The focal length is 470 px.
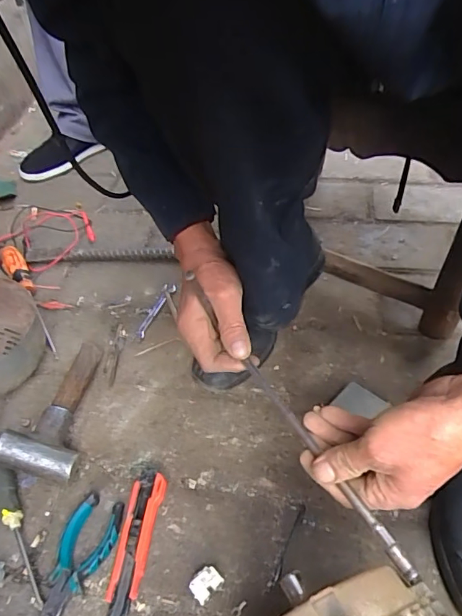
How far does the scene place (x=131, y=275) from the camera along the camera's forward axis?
2.527ft

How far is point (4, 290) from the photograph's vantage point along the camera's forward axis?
2.204 feet

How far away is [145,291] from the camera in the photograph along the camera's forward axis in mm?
741

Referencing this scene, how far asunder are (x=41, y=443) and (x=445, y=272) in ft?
1.720

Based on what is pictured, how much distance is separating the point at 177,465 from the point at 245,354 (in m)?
0.176

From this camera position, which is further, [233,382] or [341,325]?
[341,325]

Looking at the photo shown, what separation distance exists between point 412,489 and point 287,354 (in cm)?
33.1

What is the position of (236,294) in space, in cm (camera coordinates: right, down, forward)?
(0.5, -1.2, 45.9)

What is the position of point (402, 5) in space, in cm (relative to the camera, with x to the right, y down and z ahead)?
(6.7, -11.8, 20.2)

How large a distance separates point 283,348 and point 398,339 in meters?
0.156

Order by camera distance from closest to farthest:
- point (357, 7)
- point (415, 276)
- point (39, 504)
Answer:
point (357, 7), point (39, 504), point (415, 276)

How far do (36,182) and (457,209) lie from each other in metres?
0.827

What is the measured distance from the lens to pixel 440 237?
810 mm

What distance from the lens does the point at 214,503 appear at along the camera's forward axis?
501mm

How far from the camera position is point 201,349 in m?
0.456

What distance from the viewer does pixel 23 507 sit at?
502 millimetres

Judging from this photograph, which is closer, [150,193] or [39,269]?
[150,193]

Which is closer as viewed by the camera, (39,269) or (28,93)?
(39,269)

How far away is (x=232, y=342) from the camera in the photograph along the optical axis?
1.499ft

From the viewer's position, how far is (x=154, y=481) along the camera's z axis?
499mm

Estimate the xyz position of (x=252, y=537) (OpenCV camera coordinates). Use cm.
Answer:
(2.3, 24.0, 47.5)

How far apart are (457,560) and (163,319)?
0.462 m

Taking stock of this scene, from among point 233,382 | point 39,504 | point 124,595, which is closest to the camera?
point 124,595
